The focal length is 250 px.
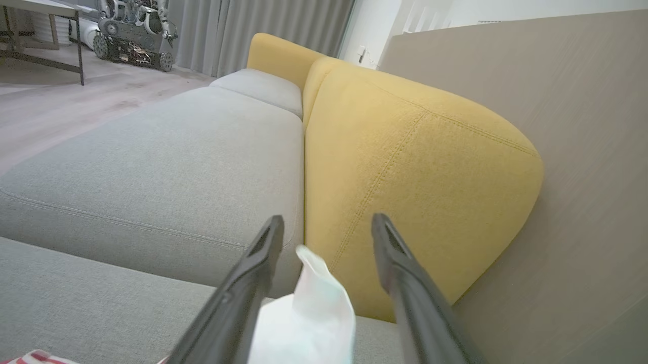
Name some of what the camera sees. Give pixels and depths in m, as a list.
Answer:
- beige wall panel (581,201): 0.359 m
- yellow backrest (405,176): 0.345 m

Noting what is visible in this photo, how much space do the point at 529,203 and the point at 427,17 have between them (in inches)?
54.86

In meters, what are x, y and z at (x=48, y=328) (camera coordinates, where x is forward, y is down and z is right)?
(0.215, 0.116, -0.254)

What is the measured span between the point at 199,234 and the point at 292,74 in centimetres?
235.2

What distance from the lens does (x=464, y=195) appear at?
354 mm

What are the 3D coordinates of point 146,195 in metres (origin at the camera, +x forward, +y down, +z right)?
(0.441, -0.012, -0.317)

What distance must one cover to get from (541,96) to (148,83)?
2640 millimetres

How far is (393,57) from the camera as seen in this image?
1302mm

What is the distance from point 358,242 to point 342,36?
3.349 m

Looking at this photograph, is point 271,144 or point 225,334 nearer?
point 225,334

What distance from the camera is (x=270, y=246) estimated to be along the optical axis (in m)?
0.094

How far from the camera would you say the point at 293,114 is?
1.355 metres

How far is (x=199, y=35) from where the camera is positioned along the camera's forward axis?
9.523 ft

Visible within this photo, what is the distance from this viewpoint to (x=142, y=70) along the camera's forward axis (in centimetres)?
236.5

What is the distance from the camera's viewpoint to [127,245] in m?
0.406

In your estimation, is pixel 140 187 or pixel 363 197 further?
pixel 140 187

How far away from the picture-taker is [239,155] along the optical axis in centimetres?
66.1
